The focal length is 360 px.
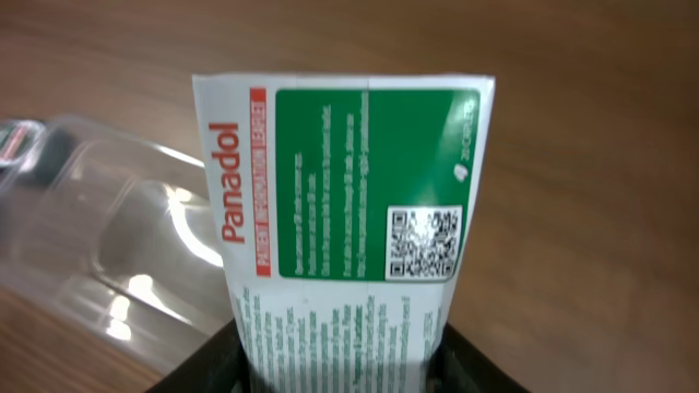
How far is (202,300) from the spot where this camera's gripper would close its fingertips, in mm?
267

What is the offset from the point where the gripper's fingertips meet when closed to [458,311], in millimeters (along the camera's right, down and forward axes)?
(97, 66, 210)

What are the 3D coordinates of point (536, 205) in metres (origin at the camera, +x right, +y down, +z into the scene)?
(0.180, 0.010, 0.333)

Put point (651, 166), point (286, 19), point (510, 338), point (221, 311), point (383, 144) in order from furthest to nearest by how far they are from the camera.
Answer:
point (286, 19) > point (651, 166) > point (221, 311) > point (510, 338) > point (383, 144)

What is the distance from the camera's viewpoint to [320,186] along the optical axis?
0.063 metres

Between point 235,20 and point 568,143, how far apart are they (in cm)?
40.3

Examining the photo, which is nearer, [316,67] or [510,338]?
[510,338]

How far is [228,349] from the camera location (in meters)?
0.069

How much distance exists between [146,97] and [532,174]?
0.422 m

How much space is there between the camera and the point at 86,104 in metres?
0.401

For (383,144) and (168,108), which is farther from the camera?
(168,108)

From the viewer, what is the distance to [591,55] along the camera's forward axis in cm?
38.6

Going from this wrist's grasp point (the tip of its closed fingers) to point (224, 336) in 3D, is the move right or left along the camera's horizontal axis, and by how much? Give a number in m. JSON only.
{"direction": "left", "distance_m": 0.025}

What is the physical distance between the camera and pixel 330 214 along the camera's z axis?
6.4 centimetres

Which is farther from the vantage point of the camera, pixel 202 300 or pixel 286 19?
pixel 286 19

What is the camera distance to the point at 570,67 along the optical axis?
0.383 m

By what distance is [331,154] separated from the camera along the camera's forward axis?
6.2 cm

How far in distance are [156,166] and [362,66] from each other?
24.7 cm

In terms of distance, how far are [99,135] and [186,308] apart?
22.0 centimetres

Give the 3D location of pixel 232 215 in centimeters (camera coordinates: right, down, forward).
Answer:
(-2.1, 0.4, 6.6)

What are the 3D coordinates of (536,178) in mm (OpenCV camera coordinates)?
(185, -16, 342)

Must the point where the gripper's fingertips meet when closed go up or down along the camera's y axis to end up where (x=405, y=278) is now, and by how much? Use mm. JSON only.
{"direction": "up", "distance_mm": 19}

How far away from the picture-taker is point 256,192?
6.4 cm

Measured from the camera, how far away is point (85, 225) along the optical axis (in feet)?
1.148

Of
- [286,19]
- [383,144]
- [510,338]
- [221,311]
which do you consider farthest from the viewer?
[286,19]

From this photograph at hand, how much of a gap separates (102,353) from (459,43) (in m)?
0.474

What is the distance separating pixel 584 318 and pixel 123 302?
407 millimetres
